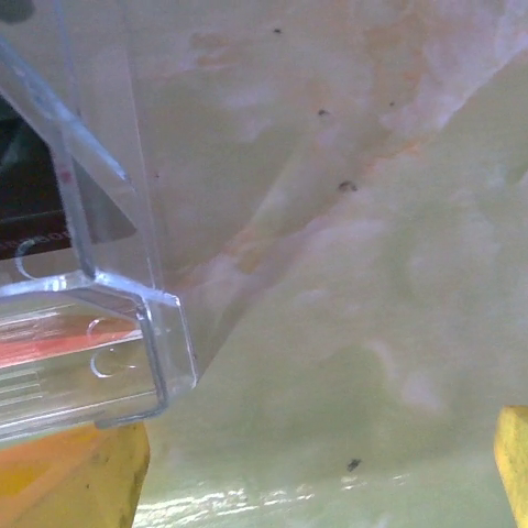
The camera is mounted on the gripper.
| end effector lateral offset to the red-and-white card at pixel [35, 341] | left: 6.4 centimetres |
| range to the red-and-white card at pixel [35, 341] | 9.6 centimetres |
